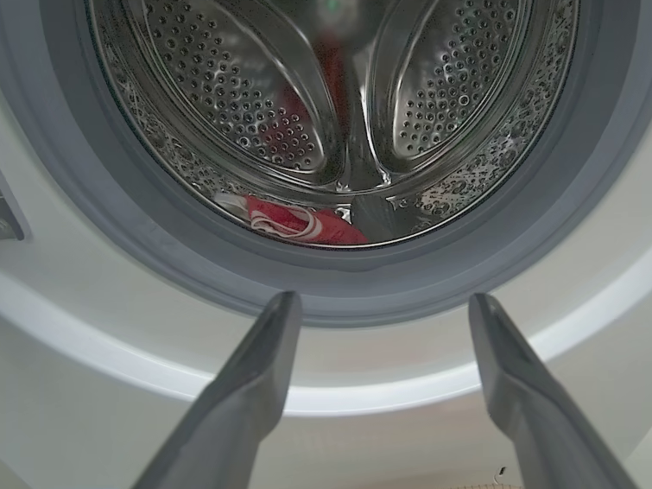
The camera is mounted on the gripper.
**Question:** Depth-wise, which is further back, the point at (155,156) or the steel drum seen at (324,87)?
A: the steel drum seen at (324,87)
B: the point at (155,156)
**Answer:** A

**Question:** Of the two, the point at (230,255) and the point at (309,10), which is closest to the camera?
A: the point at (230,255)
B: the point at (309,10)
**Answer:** A

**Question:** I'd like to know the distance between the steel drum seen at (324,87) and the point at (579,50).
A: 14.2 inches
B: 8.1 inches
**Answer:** A

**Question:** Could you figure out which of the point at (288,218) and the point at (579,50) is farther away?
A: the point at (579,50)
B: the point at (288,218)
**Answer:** B

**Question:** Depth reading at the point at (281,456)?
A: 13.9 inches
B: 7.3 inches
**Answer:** A

